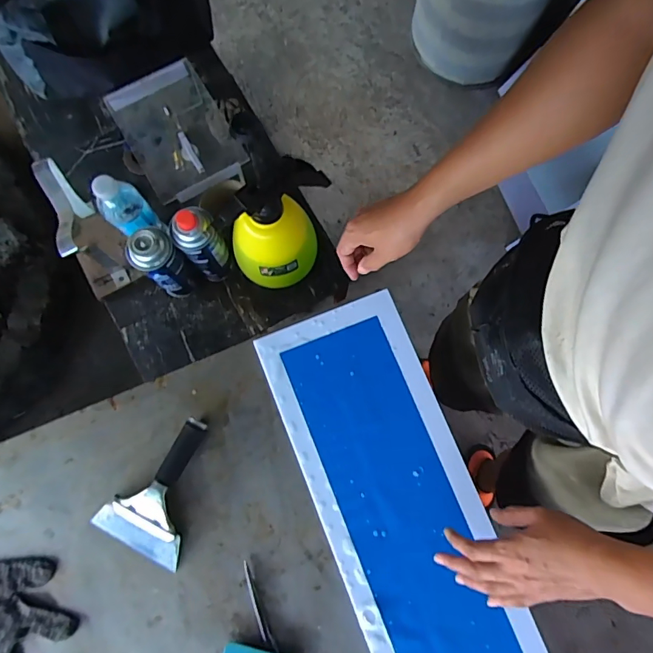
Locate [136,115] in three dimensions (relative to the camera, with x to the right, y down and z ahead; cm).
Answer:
(-33.7, -37.6, 78.8)

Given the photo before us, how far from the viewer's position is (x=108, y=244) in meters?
0.795

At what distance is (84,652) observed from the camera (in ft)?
1.786

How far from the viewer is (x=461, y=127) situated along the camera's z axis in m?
1.476

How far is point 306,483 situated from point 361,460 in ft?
0.254

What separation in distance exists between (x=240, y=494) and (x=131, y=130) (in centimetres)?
64.9

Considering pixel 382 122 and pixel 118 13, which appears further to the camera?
pixel 382 122

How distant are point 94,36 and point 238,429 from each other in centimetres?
70.9

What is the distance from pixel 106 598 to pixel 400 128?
4.832ft

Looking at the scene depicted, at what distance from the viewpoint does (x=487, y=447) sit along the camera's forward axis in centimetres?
130.5

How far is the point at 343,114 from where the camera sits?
152.1cm

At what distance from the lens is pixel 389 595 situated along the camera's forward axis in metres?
0.556

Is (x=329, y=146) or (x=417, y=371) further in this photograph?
(x=329, y=146)

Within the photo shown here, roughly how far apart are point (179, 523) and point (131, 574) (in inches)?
3.31

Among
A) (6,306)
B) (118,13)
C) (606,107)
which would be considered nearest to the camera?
(606,107)

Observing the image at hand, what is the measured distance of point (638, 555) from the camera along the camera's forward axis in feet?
1.309

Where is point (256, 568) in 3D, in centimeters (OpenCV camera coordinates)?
(-8.9, 30.6, 56.2)

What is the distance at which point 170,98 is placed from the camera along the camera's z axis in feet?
2.616

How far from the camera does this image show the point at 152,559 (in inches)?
22.03

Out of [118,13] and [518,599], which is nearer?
[518,599]

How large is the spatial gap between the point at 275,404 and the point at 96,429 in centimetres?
24.0

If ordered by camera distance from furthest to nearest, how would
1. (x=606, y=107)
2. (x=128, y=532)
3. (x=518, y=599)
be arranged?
(x=128, y=532) → (x=518, y=599) → (x=606, y=107)

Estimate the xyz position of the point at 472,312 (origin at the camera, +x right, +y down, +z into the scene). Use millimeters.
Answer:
(180, -18, 546)
